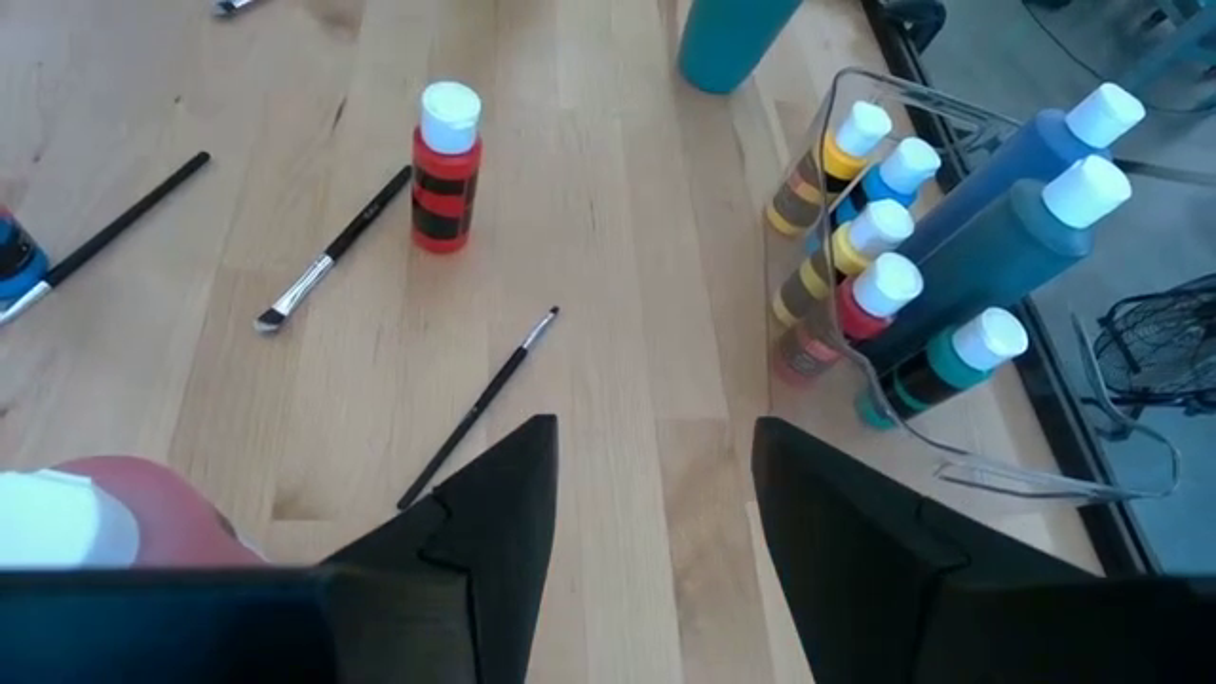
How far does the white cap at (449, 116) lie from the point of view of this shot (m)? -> 0.283 metres
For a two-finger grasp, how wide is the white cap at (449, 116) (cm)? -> 2.6 centimetres
